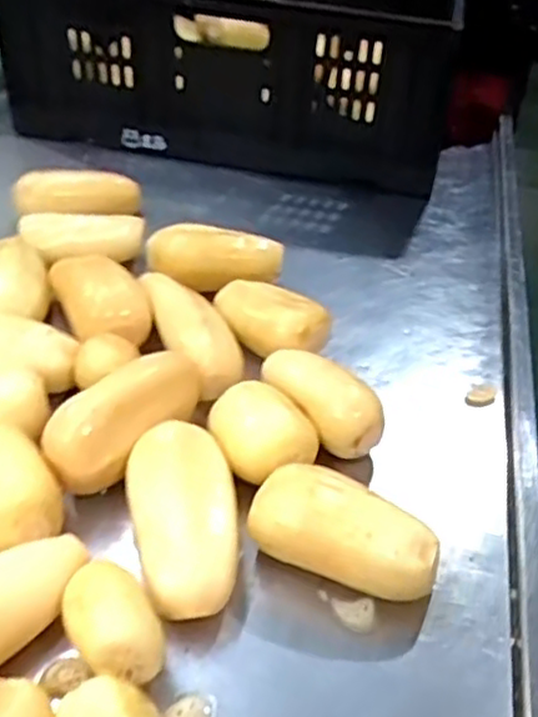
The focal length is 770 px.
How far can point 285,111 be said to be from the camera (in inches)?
42.37

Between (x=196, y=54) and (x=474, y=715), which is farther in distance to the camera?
(x=196, y=54)

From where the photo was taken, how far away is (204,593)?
549 millimetres

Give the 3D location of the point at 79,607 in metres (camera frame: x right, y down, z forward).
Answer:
(-0.122, 0.161, 0.498)

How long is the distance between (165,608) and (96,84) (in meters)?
0.807

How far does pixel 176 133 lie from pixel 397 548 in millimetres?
756

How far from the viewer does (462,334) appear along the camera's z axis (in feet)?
2.745

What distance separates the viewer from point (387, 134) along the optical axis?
3.706ft

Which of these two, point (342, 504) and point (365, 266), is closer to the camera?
point (342, 504)

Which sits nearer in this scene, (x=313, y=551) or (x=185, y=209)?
(x=313, y=551)

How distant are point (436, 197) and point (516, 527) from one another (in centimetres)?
58.7

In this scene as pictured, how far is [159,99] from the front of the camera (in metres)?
1.093

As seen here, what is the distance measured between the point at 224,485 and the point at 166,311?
0.713 feet

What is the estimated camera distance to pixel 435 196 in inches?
42.93

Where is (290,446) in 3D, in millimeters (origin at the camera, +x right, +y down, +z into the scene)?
(18, 72, 624)

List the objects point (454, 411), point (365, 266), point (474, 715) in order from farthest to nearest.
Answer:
point (365, 266) → point (454, 411) → point (474, 715)

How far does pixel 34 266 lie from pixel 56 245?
0.170ft

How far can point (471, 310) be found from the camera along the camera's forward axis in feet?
2.861

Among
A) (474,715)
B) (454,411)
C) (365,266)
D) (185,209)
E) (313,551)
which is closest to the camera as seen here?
(474,715)

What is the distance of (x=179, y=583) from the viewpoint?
54.8cm

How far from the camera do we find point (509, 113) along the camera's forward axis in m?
1.259

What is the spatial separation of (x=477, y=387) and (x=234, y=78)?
559 mm

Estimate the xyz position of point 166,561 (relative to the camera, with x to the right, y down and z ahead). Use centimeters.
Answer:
(-7.3, 14.6, 55.3)
